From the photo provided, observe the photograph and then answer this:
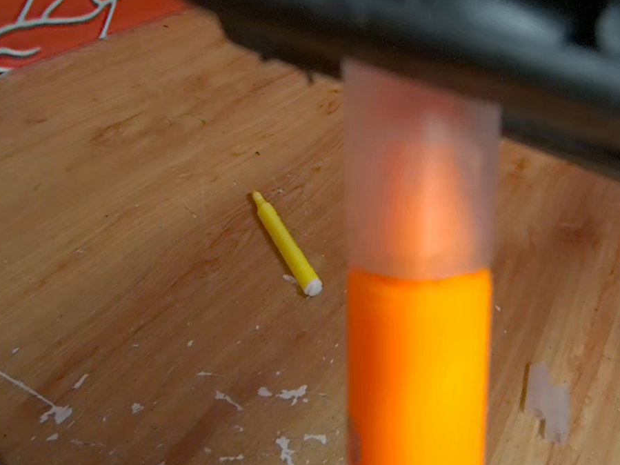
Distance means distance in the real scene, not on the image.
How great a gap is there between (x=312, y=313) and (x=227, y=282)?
0.074 m

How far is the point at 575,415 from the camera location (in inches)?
12.27

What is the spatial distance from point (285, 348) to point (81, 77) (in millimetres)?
399

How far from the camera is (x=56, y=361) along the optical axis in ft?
1.161

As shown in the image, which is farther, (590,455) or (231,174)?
(231,174)

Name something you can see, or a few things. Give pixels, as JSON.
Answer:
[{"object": "clear cap", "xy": [419, 175]}, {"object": "orange pen", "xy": [417, 441]}]

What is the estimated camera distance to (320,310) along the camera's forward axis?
0.376 meters

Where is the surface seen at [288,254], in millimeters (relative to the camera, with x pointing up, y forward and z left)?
(-16, 397, 14)

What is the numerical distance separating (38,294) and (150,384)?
11.7 cm

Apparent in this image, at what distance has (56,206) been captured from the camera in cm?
44.7

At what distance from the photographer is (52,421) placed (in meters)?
0.328

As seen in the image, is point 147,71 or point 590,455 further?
point 147,71

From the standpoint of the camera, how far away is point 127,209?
1.462ft

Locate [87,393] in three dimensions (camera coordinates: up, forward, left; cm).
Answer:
(-9.8, 33.9, 14.0)

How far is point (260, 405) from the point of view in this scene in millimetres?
328

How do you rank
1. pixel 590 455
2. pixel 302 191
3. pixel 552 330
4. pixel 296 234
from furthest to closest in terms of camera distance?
pixel 302 191, pixel 296 234, pixel 552 330, pixel 590 455

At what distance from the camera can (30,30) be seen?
607 millimetres

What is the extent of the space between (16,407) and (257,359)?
0.481ft
